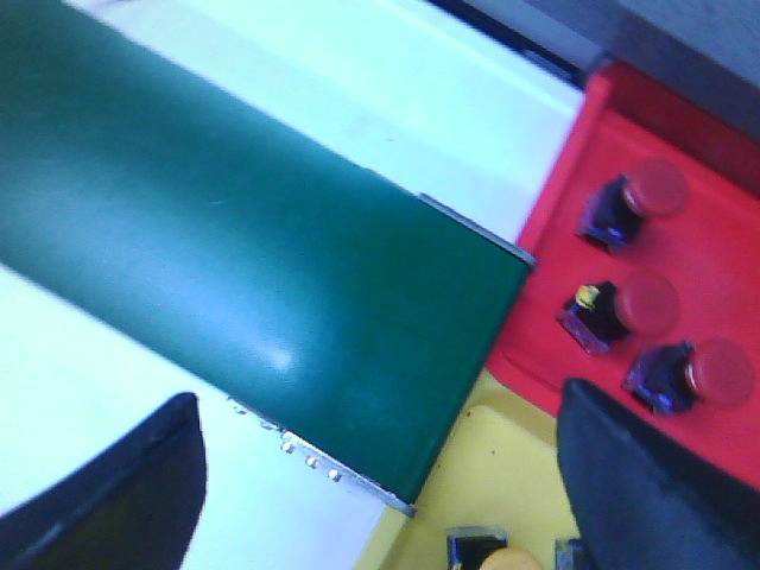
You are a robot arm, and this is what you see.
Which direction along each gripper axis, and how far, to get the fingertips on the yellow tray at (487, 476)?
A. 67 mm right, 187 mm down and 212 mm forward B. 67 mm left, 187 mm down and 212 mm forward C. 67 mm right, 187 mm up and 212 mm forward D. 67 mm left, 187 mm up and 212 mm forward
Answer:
A. 67 mm right, 187 mm down and 212 mm forward
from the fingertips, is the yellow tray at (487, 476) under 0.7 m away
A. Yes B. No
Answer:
A. Yes
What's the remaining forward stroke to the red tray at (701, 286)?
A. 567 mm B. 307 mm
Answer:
B. 307 mm
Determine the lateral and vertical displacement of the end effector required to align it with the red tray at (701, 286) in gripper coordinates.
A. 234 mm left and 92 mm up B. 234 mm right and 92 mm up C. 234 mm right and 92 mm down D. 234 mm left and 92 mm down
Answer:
C. 234 mm right and 92 mm down
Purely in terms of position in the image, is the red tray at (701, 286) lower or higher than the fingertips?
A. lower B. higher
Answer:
B. higher
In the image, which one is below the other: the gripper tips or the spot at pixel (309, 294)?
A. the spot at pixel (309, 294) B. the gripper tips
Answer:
B. the gripper tips
